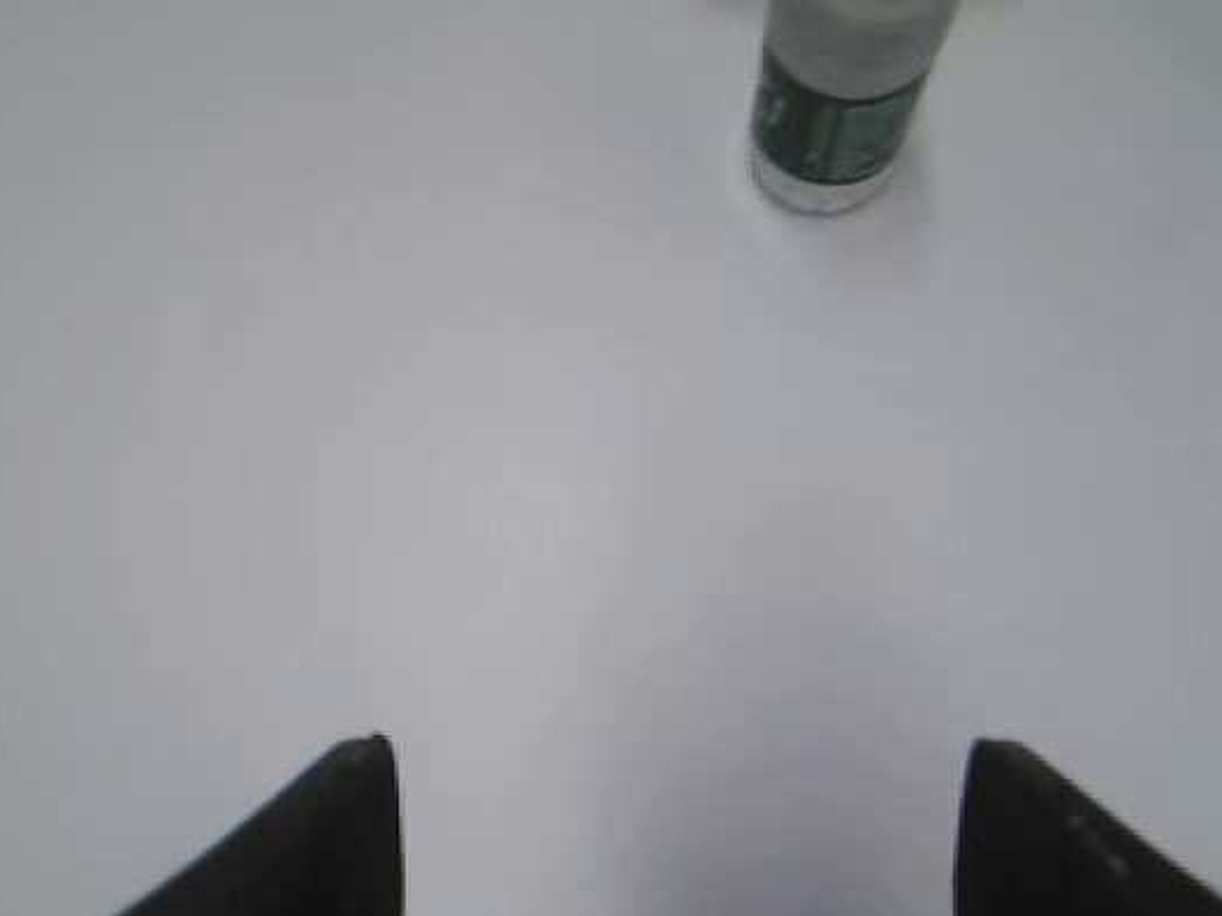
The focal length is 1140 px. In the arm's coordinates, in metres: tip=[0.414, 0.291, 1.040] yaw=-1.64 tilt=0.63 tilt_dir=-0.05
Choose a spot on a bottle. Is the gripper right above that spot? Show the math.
Bottle: pixel (845, 70)
Going straight down, the gripper lands at: (667, 823)
Gap right in the picture ≈ 0.054 m
Gap up in the picture ≈ 0.229 m
Picture right, in the arm's axes = (cos(yaw), sin(yaw)) = (cos(-1.64), sin(-1.64)) = (-0.069, -0.998)
Picture up, in the arm's axes = (-sin(yaw), cos(yaw)) = (0.998, -0.069)
Move = gap right · picture right + gap up · picture up = 0.054 · (-0.069, -0.998) + 0.229 · (0.998, -0.069) = (0.225, -0.070) m
New position = tip + move = (0.414, 0.291) + (0.225, -0.070) = (0.639, 0.221) m
Length of the move = √(0.225² + (-0.070)²) = 0.236 m
Lined up (within 0.02 m)? 0.236 ≥ 0.02, so no
